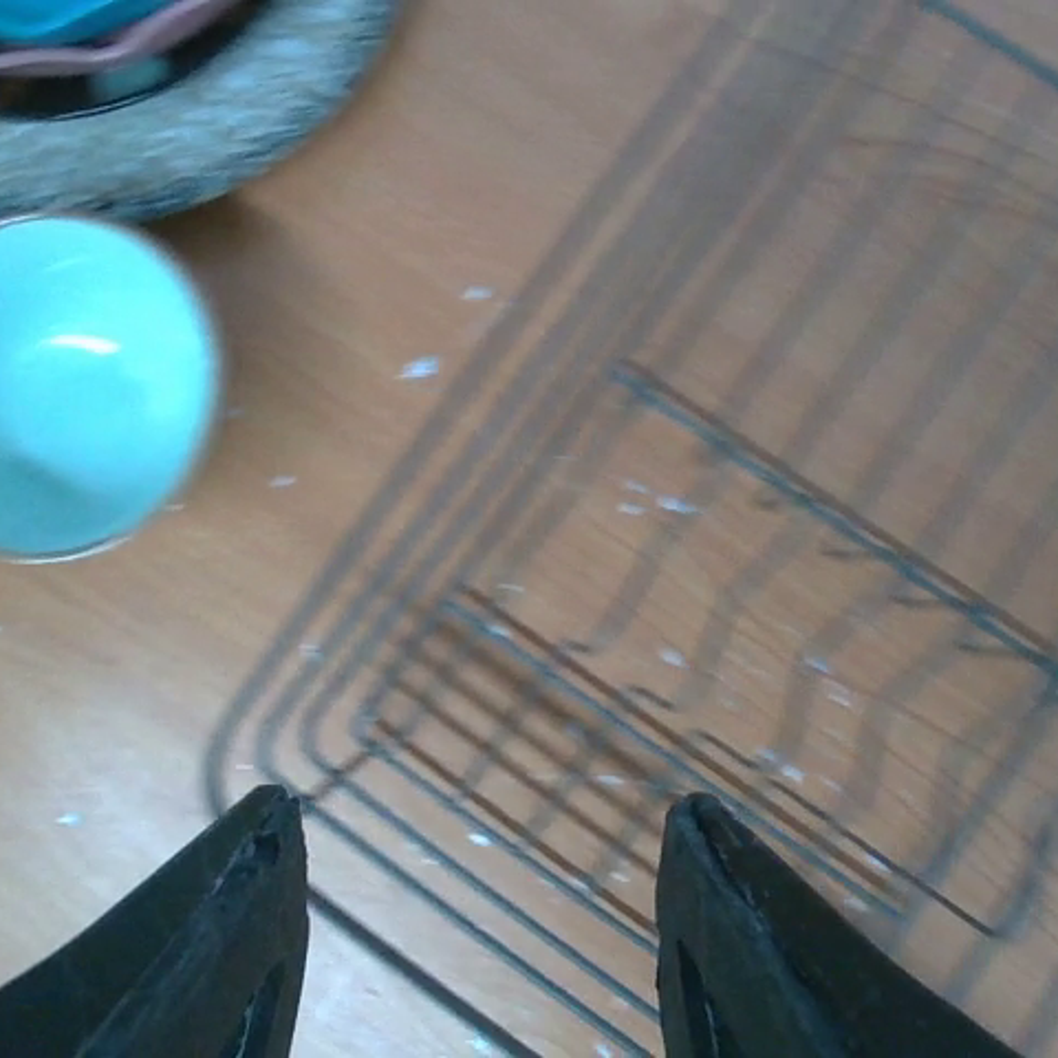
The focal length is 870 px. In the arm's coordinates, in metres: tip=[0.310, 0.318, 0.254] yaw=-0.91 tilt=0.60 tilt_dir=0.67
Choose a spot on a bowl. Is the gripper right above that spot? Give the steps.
Bowl: at (45, 386)
Where the gripper would land: (494, 679)
Error right in the image ≈ -0.171 m
Error up in the image ≈ 0.113 m
Image right, in the arm's axes = (cos(yaw), sin(yaw)) = (cos(-0.91), sin(-0.91)) = (0.614, -0.790)
Image up, in the arm's axes = (-sin(yaw), cos(yaw)) = (0.790, 0.614)
Move = error right * image right + error up * image up = -0.171 * (0.614, -0.790) + 0.113 * (0.790, 0.614) = (-0.016, 0.204) m
New position = tip + move = (0.310, 0.318) + (-0.016, 0.204) = (0.294, 0.522) m
Distance to move = sqrt((-0.016)^2 + 0.204^2) = 0.205 m
Lined up (within 0.02 m)? 0.205 >= 0.02, so no
